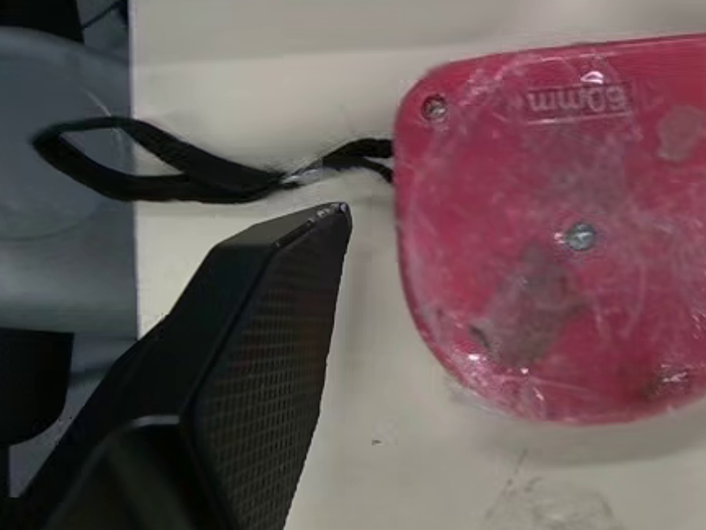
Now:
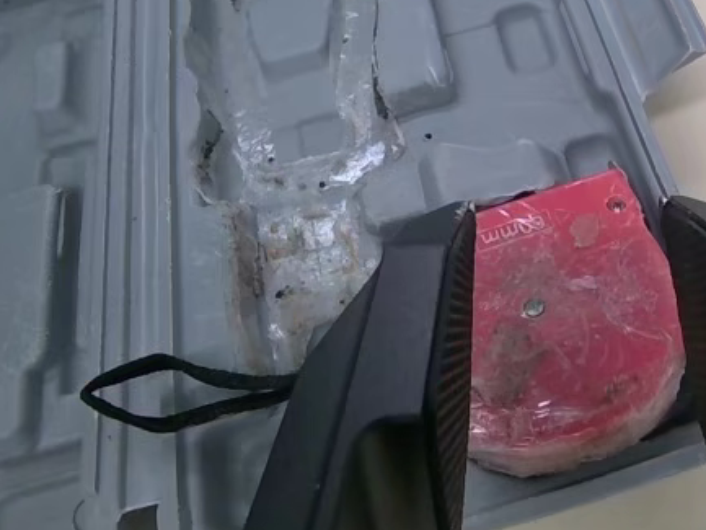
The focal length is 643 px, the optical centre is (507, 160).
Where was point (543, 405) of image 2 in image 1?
moved
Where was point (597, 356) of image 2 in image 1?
moved
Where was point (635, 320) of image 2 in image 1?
moved
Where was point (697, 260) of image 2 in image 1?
on the gripper
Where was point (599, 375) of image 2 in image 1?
moved
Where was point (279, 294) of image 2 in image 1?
out of view
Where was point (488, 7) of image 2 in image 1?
out of view
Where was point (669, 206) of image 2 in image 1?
on the gripper
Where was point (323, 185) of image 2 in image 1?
out of view
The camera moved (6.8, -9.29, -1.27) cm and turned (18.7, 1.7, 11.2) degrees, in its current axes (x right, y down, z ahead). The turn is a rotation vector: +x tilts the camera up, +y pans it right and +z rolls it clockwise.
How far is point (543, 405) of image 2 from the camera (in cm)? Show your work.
In image 1: it moved, so can't triangulate
Depth by eye ≈ 12.8 cm
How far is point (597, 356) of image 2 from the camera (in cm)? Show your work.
In image 1: it moved, so can't triangulate
Depth by eye ≈ 13.2 cm
